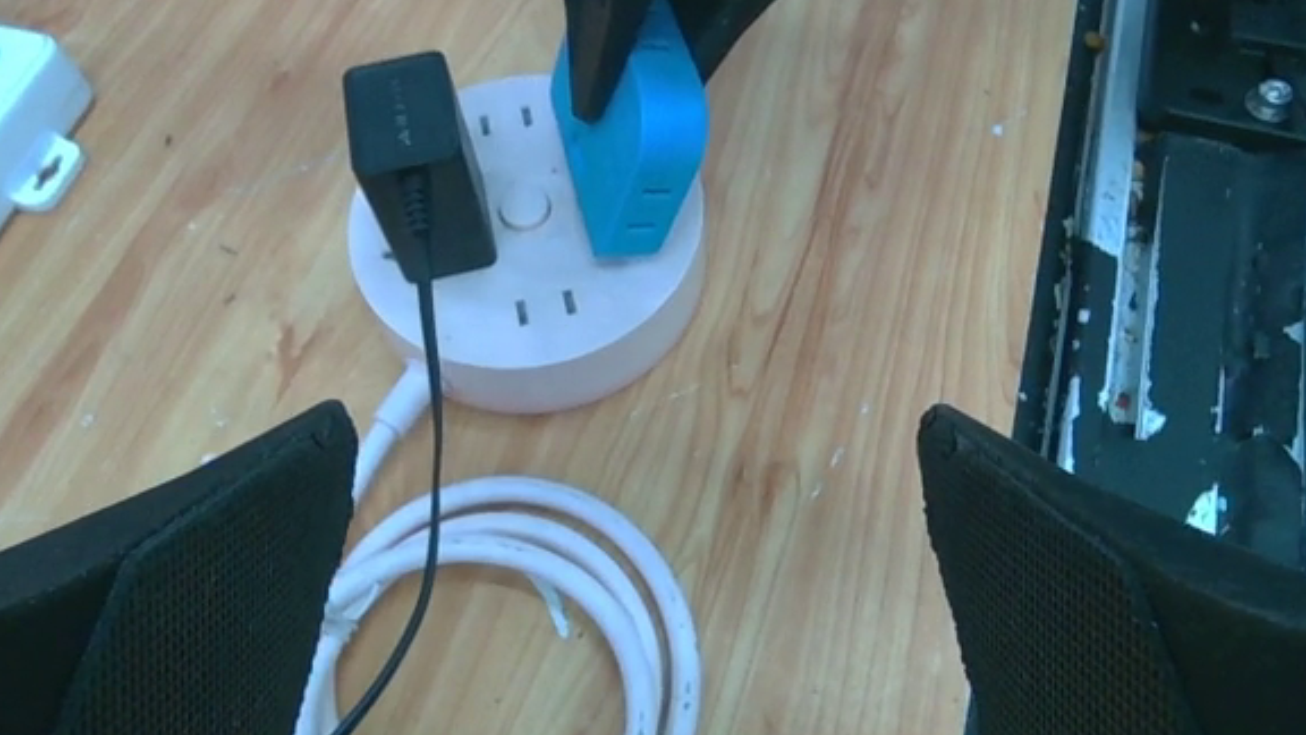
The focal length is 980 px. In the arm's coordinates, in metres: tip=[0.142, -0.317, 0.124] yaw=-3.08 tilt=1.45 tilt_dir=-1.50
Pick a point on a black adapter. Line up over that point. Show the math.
Black adapter: at (416, 162)
Spot straight below the gripper: (668, 617)
Gap right in the picture ≈ -0.052 m
Gap up in the picture ≈ 0.078 m
Picture right, in the arm's axes = (cos(yaw), sin(yaw)) = (cos(-3.08), sin(-3.08)) = (-0.998, -0.062)
Picture up, in the arm's axes = (-sin(yaw), cos(yaw)) = (0.062, -0.998)
Move = gap right · picture right + gap up · picture up = -0.052 · (-0.998, -0.062) + 0.078 · (0.062, -0.998) = (0.057, -0.075) m
New position = tip + move = (0.142, -0.317) + (0.057, -0.075) = (0.199, -0.392) m
Distance to move = √(0.057² + (-0.075)²) = 0.094 m
Already lined up (within 0.02 m)? 0.094 ≥ 0.02, so no
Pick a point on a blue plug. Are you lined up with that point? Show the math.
Blue plug: at (635, 153)
Spot straight below the gripper: (668, 617)
Gap right in the picture ≈ -0.003 m
Gap up in the picture ≈ 0.083 m
Picture right, in the arm's axes = (cos(yaw), sin(yaw)) = (cos(-3.08), sin(-3.08)) = (-0.998, -0.062)
Picture up, in the arm's axes = (-sin(yaw), cos(yaw)) = (0.062, -0.998)
Move = gap right · picture right + gap up · picture up = -0.003 · (-0.998, -0.062) + 0.083 · (0.062, -0.998) = (0.008, -0.083) m
New position = tip + move = (0.142, -0.317) + (0.008, -0.083) = (0.150, -0.400) m
Distance to move = √(0.008² + (-0.083)²) = 0.083 m
Lined up (within 0.02 m)? 0.083 ≥ 0.02, so no
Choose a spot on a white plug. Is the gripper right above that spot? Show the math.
White plug: at (561, 323)
Spot straight below the gripper: (668, 617)
Gap right in the picture ≈ -0.026 m
Gap up in the picture ≈ 0.068 m
Picture right, in the arm's axes = (cos(yaw), sin(yaw)) = (cos(-3.08), sin(-3.08)) = (-0.998, -0.062)
Picture up, in the arm's axes = (-sin(yaw), cos(yaw)) = (0.062, -0.998)
Move = gap right · picture right + gap up · picture up = -0.026 · (-0.998, -0.062) + 0.068 · (0.062, -0.998) = (0.030, -0.066) m
New position = tip + move = (0.142, -0.317) + (0.030, -0.066) = (0.172, -0.383) m
Distance to move = √(0.030² + (-0.066)²) = 0.072 m
Lined up (within 0.02 m)? 0.072 ≥ 0.02, so no
